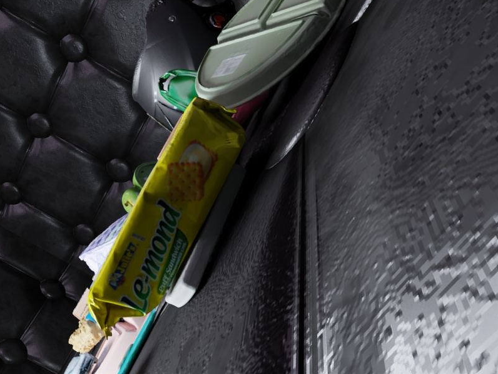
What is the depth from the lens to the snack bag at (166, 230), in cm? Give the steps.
Edge pixels: (224, 108), (105, 335)
True span parallel to the image plane ≈ 26.1 cm
Span in the image = √((224 − 105)² + (335 − 108)²) = 256 px
Focal length ≈ 570 px
Depth = focal length × true span ÷ span in the image = 570 × 26.1 ÷ 256 = 58.1 cm
